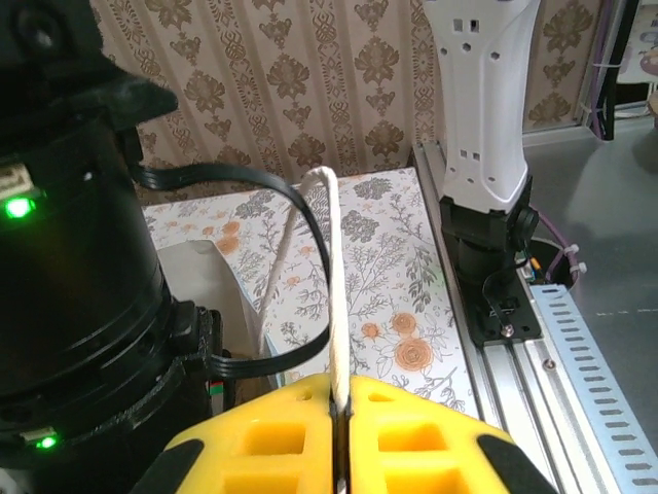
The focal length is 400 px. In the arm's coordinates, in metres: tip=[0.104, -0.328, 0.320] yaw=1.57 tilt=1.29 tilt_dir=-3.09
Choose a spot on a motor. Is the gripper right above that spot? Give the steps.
Motor: pixel (72, 258)
Where the gripper would land: (340, 394)
Offset right in the picture ≈ -0.045 m
Offset up in the picture ≈ 0.010 m
Picture right, in the arm's axes = (cos(yaw), sin(yaw)) = (cos(1.57), sin(1.57)) = (0.001, 1.000)
Picture up, in the arm's axes = (-sin(yaw), cos(yaw)) = (-1.000, 0.001)
Move = offset right · picture right + offset up · picture up = -0.045 · (0.001, 1.000) + 0.010 · (-1.000, 0.001) = (-0.010, -0.045) m
Goal = tip + move = (0.104, -0.328) + (-0.010, -0.045) = (0.094, -0.373) m
Distance to move = √((-0.010)² + (-0.045)²) = 0.046 m
Lined up (within 0.02 m)? 0.046 ≥ 0.02, so no
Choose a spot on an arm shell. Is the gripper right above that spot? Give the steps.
Arm shell: pixel (478, 103)
Where the gripper would land: (340, 394)
Offset right in the picture ≈ 0.096 m
Offset up in the picture ≈ 0.233 m
Picture right, in the arm's axes = (cos(yaw), sin(yaw)) = (cos(1.57), sin(1.57)) = (0.001, 1.000)
Picture up, in the arm's axes = (-sin(yaw), cos(yaw)) = (-1.000, 0.001)
Move = offset right · picture right + offset up · picture up = 0.096 · (0.001, 1.000) + 0.233 · (-1.000, 0.001) = (-0.233, 0.096) m
Goal = tip + move = (0.104, -0.328) + (-0.233, 0.096) = (-0.129, -0.232) m
Distance to move = √((-0.233)² + 0.096²) = 0.252 m
Lined up (within 0.02 m)? 0.252 ≥ 0.02, so no
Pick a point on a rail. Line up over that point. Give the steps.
Rail: pixel (587, 350)
Where the gripper would land: (340, 394)
Offset right in the picture ≈ 0.200 m
Offset up in the picture ≈ 0.180 m
Picture right, in the arm's axes = (cos(yaw), sin(yaw)) = (cos(1.57), sin(1.57)) = (0.001, 1.000)
Picture up, in the arm's axes = (-sin(yaw), cos(yaw)) = (-1.000, 0.001)
Move = offset right · picture right + offset up · picture up = 0.200 · (0.001, 1.000) + 0.180 · (-1.000, 0.001) = (-0.180, 0.200) m
Goal = tip + move = (0.104, -0.328) + (-0.180, 0.200) = (-0.076, -0.128) m
Distance to move = √((-0.180)² + 0.200²) = 0.269 m
Lined up before the move (within 0.02 m)? 0.269 ≥ 0.02, so no
